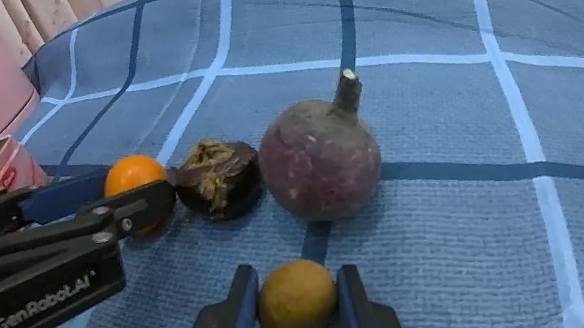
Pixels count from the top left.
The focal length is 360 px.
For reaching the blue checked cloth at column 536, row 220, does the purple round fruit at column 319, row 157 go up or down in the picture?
down

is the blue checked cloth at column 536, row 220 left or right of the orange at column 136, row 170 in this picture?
right

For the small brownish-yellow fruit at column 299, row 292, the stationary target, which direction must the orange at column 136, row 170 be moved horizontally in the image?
right

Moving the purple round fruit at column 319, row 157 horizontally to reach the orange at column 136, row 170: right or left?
left

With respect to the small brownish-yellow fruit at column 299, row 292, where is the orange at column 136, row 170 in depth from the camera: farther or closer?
farther

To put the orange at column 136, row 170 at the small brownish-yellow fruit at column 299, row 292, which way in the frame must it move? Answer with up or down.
down

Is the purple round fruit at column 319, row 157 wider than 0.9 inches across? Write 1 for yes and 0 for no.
1

